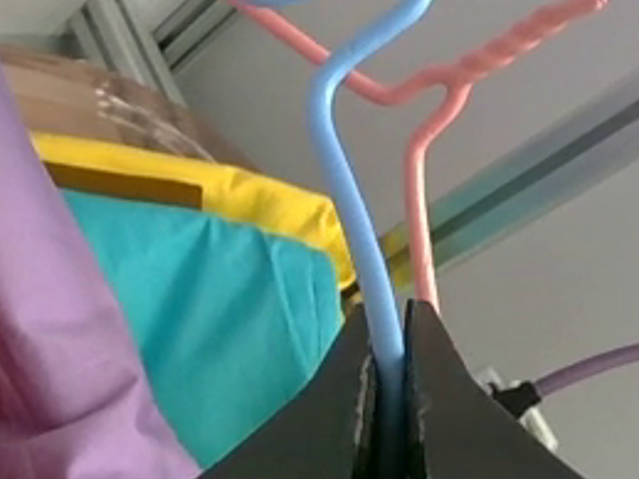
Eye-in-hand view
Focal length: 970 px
sensor-to-spot at (x=20, y=149) distance: 0.28 m.
greater camera distance (the spot at (x=610, y=238), the spot at (x=53, y=346)): The spot at (x=610, y=238).
depth reading for the spot at (x=521, y=270): 0.69 m.
farther target (the spot at (x=613, y=287), the spot at (x=57, y=324)): The spot at (x=613, y=287).
estimated 3D distance, the spot at (x=610, y=238) to the spot at (x=613, y=287): 0.03 m.
range to the spot at (x=610, y=235): 0.64 m.
